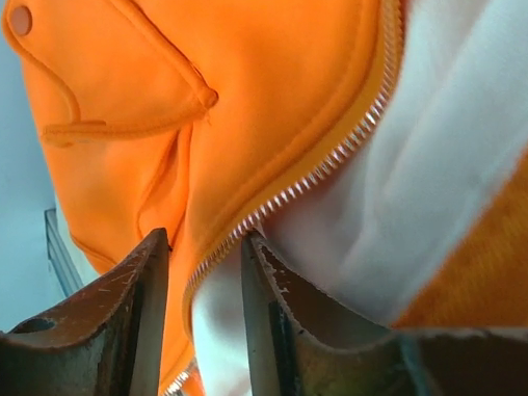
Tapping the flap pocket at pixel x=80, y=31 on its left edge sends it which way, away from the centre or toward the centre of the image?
toward the centre
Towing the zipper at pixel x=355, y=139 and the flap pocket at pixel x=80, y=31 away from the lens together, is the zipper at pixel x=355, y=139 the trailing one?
yes
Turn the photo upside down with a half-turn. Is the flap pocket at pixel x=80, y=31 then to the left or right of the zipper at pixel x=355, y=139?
right
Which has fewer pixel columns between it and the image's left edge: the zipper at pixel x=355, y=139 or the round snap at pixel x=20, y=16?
the round snap
